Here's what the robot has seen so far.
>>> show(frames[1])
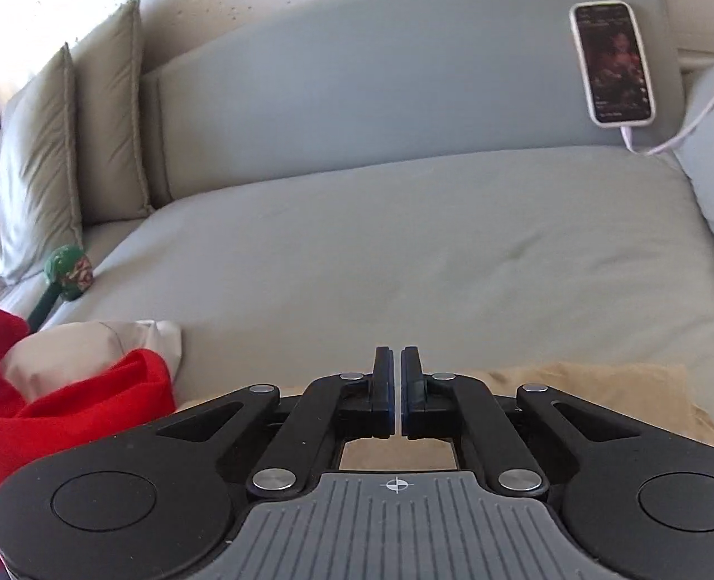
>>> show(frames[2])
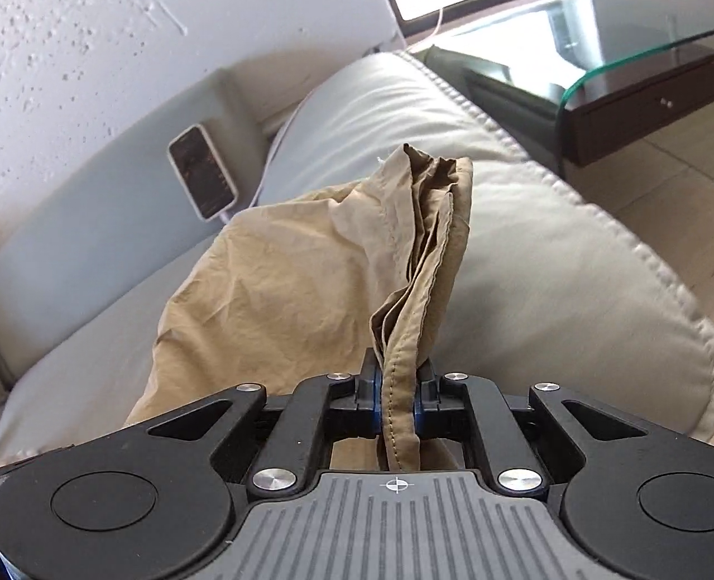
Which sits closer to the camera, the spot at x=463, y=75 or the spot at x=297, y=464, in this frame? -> The spot at x=297, y=464.
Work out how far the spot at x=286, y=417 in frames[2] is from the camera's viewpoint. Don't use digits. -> Seventy-nine millimetres.
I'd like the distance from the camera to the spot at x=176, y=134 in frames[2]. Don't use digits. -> Six hundred seventy-two millimetres.
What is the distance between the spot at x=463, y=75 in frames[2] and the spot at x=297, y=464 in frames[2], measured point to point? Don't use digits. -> Eight hundred forty-one millimetres.
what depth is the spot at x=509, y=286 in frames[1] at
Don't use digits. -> Three hundred twenty-three millimetres.
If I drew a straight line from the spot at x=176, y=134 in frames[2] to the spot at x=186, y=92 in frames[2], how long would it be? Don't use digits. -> One hundred eighteen millimetres.
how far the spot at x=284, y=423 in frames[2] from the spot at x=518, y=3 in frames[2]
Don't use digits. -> One thousand one hundred eighty-eight millimetres.
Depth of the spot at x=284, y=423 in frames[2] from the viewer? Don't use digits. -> Seventy-six millimetres.
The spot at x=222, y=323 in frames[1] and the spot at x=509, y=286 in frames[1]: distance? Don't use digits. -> Two hundred sixty-eight millimetres.
